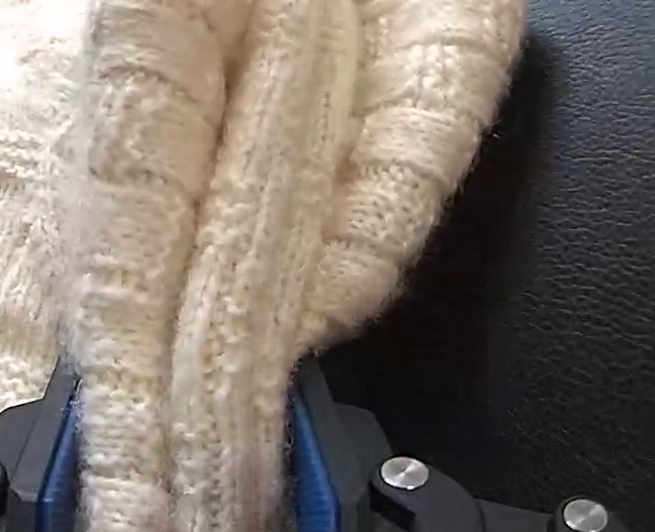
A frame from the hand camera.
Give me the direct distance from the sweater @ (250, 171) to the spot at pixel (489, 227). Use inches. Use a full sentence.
The straight-line distance between the sweater @ (250, 171) and the spot at pixel (489, 227) is 2.7 in.
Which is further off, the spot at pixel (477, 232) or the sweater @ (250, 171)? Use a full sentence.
Comparing how far the spot at pixel (477, 232) and the sweater @ (250, 171) are from the camera, the farther is the spot at pixel (477, 232).
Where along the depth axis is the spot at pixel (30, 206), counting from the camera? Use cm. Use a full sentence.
Relative to the camera, the spot at pixel (30, 206) sits at a depth of 13.2 cm.
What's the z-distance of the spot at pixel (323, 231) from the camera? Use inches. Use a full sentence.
The spot at pixel (323, 231) has a depth from the camera of 4.5 in.
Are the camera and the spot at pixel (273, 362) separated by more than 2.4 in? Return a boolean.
true
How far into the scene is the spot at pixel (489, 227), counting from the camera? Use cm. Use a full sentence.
From the lens, the spot at pixel (489, 227) is about 14.9 cm away.
